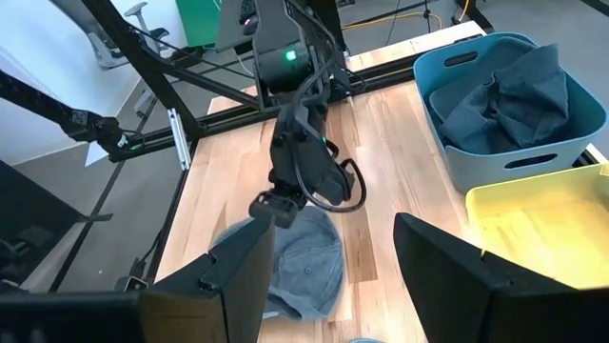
What is the direct line distance between the spot at 258,271 and the spot at 427,85 (inches)?
Answer:
23.9 in
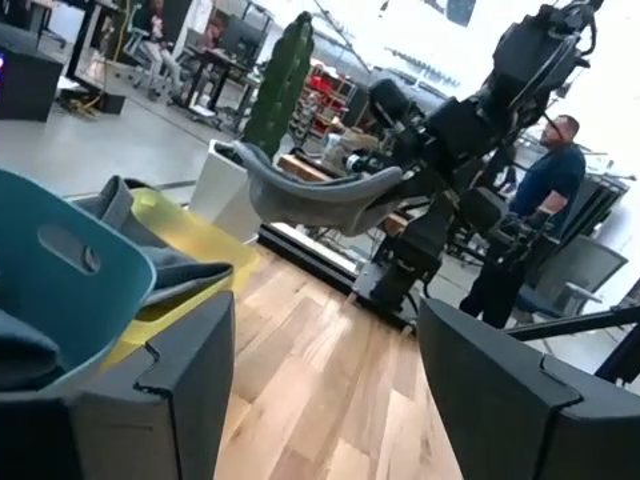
What is the direct line distance between the spot at 11,178 and the spot at 256,244 (inches)?
Answer:
19.5 in
